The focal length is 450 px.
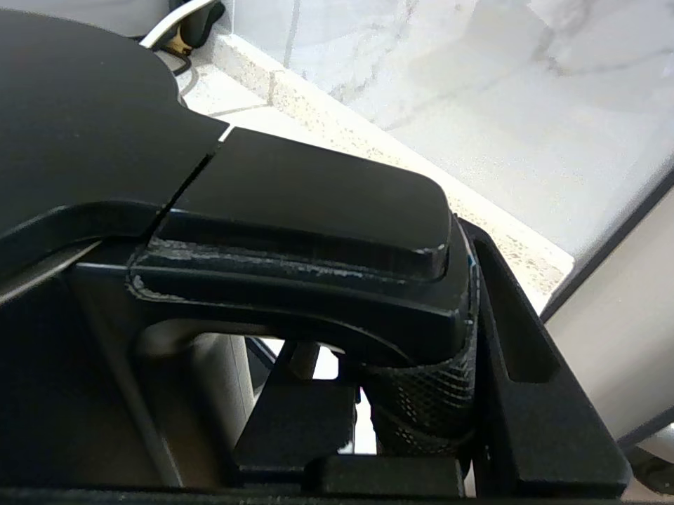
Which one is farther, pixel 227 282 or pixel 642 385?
pixel 642 385

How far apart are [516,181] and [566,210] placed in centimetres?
5.3

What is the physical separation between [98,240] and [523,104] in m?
0.388

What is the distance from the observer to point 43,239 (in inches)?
2.70

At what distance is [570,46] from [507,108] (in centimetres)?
7.0

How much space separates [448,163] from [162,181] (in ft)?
1.362

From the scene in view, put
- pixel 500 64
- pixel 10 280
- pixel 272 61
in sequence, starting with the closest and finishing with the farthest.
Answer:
1. pixel 10 280
2. pixel 500 64
3. pixel 272 61

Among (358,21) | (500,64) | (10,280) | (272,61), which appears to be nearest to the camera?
(10,280)

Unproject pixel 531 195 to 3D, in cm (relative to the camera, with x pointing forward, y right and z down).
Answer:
(41.4, 18.2, -5.3)

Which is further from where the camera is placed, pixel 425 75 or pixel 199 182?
pixel 425 75

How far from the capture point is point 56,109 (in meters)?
0.086

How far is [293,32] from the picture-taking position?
20.22 inches

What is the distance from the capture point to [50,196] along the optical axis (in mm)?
70

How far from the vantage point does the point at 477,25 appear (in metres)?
0.379

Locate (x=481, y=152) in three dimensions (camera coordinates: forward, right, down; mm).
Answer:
(428, 139, -95)

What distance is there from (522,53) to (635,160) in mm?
125

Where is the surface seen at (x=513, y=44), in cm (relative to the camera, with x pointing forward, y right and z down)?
(36.7, 14.6, -17.2)

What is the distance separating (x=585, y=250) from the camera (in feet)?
1.322

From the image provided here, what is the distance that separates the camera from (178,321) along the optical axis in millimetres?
77

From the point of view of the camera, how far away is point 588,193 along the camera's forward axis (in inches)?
14.93

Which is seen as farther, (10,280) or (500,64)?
(500,64)

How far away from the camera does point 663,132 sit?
32.4 centimetres

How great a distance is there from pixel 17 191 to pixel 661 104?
1.282 ft
